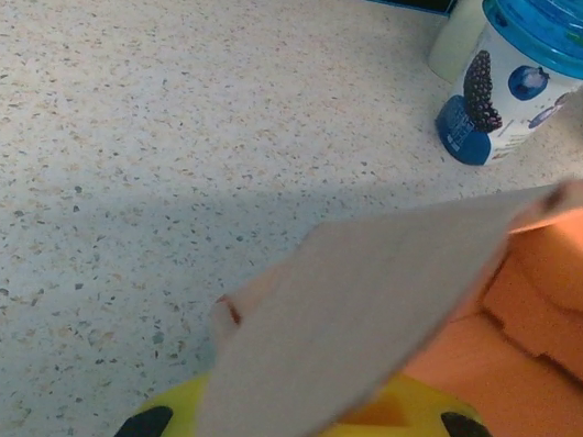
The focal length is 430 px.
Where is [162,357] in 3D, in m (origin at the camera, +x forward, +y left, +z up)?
(0.168, 0.050, -0.054)

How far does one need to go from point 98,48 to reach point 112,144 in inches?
3.52

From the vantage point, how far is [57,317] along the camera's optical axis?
0.165 meters

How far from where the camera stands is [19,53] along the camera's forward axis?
25.0cm

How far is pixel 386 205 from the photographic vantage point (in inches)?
10.33

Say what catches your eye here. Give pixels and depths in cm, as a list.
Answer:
- blue-lidded cup (520,67): 25.4 cm

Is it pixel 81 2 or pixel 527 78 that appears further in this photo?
pixel 81 2

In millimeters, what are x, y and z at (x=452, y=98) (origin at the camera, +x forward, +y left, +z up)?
(316, -121, 90)

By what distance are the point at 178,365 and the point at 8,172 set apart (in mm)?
121

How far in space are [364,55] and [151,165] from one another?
24.1 cm

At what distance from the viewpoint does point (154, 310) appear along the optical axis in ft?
0.585

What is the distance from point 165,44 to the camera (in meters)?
0.300

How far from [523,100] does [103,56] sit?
269 mm

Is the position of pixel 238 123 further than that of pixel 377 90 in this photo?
No

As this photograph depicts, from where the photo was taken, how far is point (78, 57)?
263 millimetres

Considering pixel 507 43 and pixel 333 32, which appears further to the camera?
pixel 333 32

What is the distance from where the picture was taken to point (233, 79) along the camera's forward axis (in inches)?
11.73

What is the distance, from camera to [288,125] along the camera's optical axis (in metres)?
0.283
